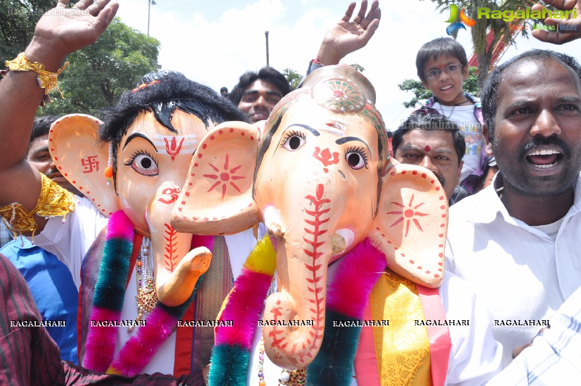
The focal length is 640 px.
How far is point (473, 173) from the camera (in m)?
1.611
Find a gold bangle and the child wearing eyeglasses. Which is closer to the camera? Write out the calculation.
Gold bangle: pixel (40, 70), depth ~ 90.4 cm
Child wearing eyeglasses: pixel (456, 105), depth ~ 173.5 cm
Depths: 90.4 < 173.5
Closer: gold bangle
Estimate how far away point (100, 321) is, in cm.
90.0
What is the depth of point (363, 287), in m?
0.756
